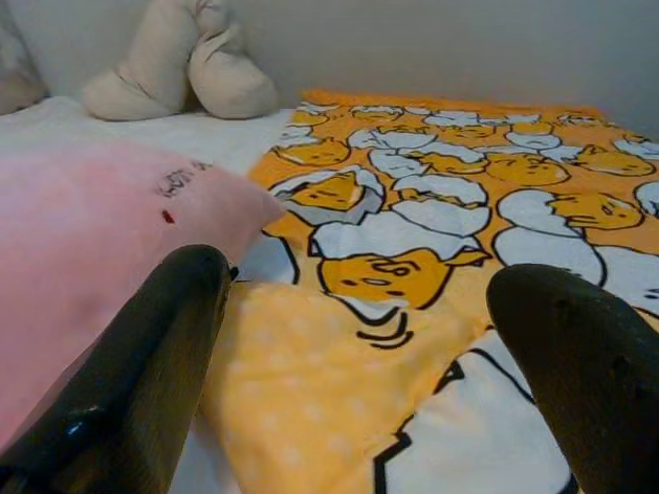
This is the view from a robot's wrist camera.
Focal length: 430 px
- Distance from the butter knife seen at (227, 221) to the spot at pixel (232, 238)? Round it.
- I can't see the butter knife here.
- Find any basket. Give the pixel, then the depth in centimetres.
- I don't see any basket in this image.
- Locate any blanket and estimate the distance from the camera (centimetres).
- (415, 277), 45 cm
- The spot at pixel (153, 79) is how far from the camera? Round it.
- 107 cm
